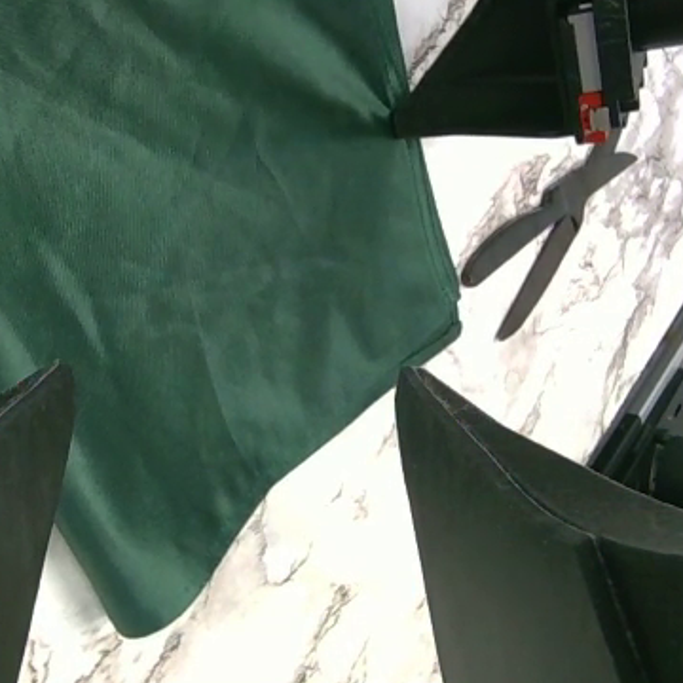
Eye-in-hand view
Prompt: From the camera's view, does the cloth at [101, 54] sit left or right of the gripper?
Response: left

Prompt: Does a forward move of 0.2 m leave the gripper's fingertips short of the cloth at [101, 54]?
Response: no

